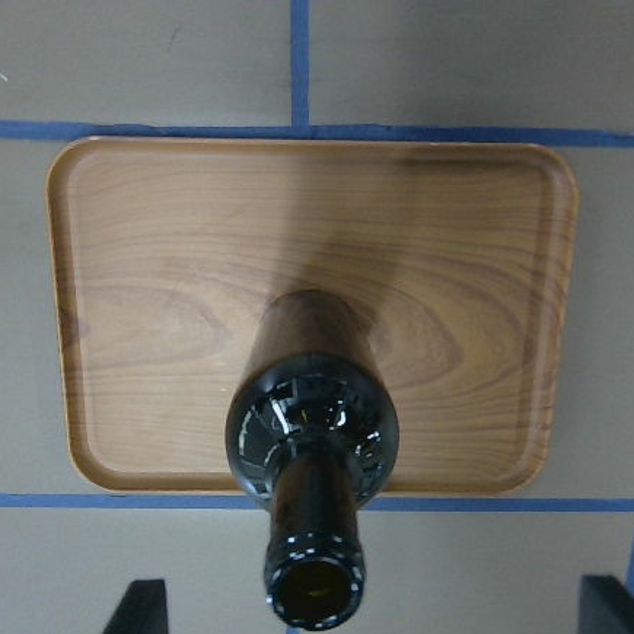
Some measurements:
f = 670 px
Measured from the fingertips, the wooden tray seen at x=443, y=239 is 28.5 cm away.
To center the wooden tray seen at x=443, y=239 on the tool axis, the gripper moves 6.5 cm right and 9.9 cm up.
